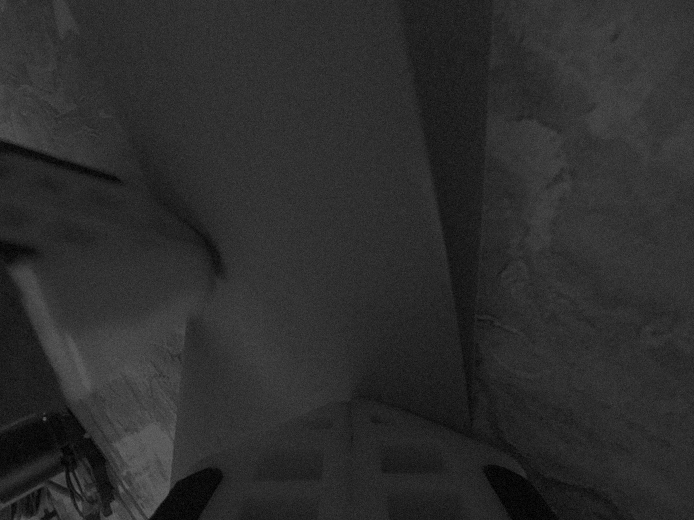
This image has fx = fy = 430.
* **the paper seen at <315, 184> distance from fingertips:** 2.1 inches
